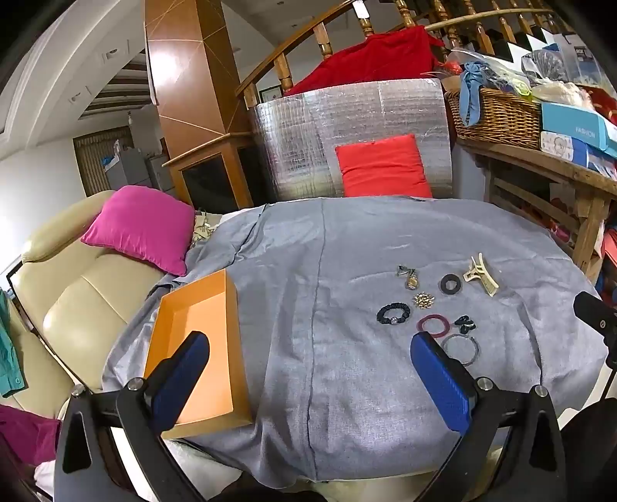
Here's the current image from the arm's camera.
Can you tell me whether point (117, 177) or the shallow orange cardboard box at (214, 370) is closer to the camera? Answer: shallow orange cardboard box at (214, 370)
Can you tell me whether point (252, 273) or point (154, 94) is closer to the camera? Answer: point (252, 273)
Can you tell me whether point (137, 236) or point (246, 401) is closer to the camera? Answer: point (246, 401)
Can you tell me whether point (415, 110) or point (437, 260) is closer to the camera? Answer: point (437, 260)
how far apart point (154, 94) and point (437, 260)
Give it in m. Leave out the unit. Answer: 1.507
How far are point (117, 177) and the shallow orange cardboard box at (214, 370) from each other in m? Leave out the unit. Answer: 4.643
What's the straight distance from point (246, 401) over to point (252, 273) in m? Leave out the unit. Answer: 0.390
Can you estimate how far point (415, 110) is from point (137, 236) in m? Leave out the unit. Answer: 1.292
